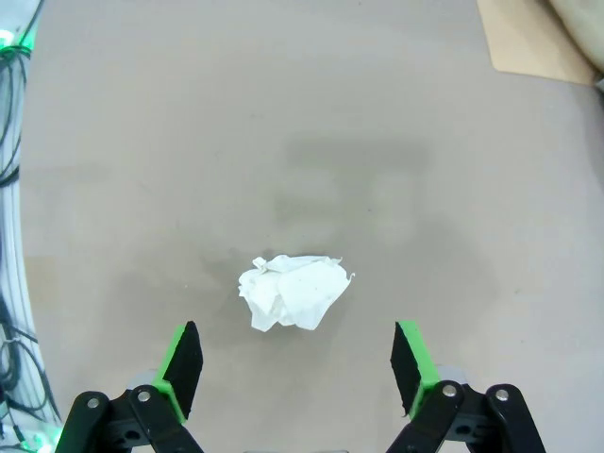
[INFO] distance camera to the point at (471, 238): 18.7 centimeters.
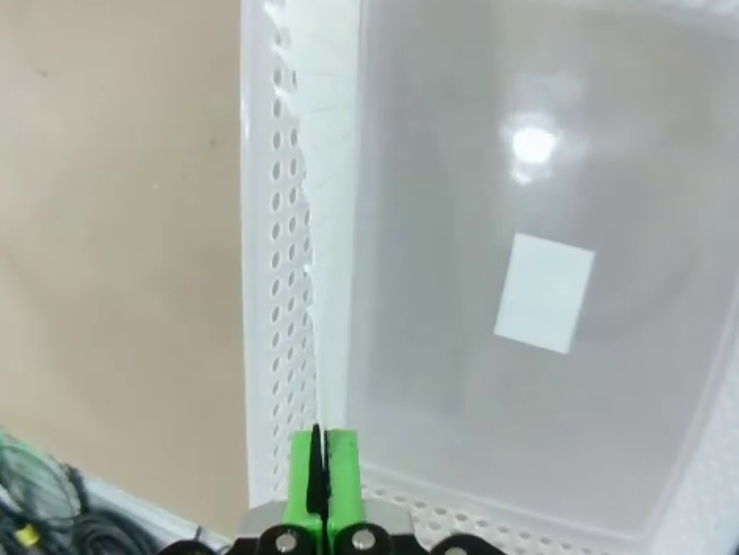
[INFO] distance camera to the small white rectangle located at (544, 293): 24.9 centimeters.
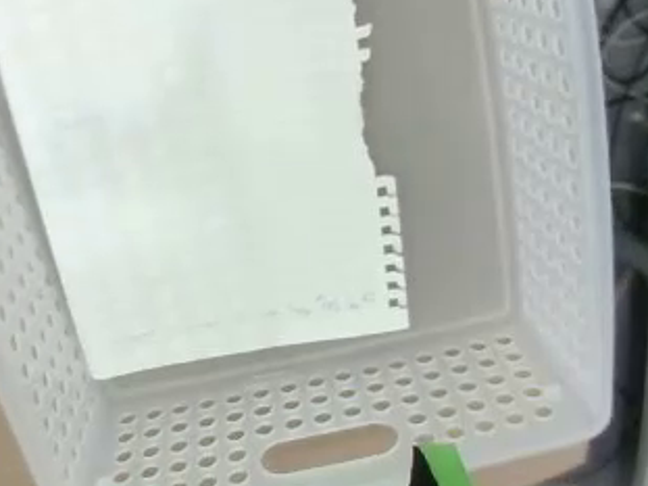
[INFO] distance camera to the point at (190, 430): 30.4 centimeters.
